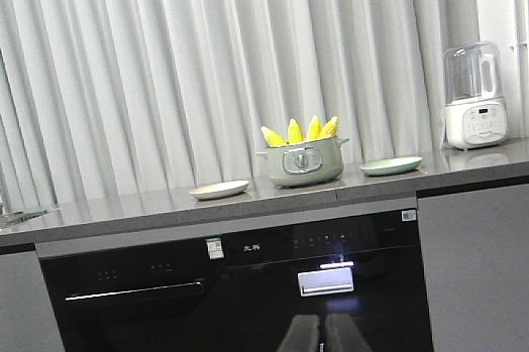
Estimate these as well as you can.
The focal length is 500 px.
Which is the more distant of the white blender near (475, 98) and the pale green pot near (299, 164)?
The white blender.

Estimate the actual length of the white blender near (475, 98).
Approximately 36.8 cm.

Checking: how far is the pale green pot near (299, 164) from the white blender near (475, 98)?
Approximately 73.5 cm.

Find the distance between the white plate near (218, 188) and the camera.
Approximately 167.9 cm.

